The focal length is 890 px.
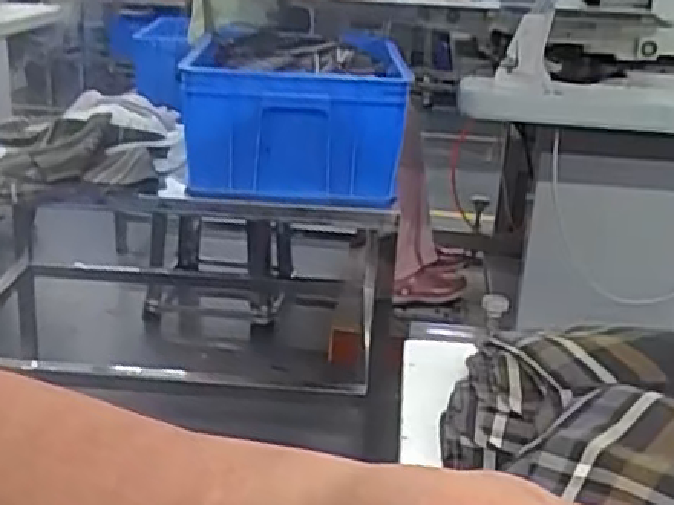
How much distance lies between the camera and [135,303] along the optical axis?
2.447m

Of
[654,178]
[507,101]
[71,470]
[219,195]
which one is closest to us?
[71,470]

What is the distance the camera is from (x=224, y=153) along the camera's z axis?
1.432m

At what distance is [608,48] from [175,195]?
101.8 centimetres

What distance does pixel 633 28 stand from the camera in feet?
6.090

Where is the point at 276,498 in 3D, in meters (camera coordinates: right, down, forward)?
(-0.019, 0.076, 0.272)

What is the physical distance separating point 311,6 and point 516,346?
1495 mm

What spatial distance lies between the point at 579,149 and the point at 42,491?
1.713m

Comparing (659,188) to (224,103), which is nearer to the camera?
(224,103)

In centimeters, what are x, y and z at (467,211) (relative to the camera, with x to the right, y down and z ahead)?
(43.4, -13.5, 296.1)

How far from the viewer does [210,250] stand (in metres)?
2.813

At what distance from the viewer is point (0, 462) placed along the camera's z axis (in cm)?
32.6

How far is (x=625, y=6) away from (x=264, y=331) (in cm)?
115.9

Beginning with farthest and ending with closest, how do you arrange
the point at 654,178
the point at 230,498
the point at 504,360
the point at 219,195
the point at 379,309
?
the point at 379,309, the point at 654,178, the point at 219,195, the point at 504,360, the point at 230,498

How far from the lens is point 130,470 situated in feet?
0.991

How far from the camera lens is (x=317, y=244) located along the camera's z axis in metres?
2.643

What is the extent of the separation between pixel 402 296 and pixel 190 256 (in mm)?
736

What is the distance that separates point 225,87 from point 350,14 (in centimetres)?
60.9

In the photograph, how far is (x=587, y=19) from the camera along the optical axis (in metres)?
1.798

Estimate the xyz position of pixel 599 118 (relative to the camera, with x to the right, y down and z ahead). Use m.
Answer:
(0.461, -0.235, 1.576)

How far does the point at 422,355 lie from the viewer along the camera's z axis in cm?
60.7

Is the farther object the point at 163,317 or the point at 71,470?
the point at 163,317

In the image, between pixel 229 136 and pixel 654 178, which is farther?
pixel 654 178
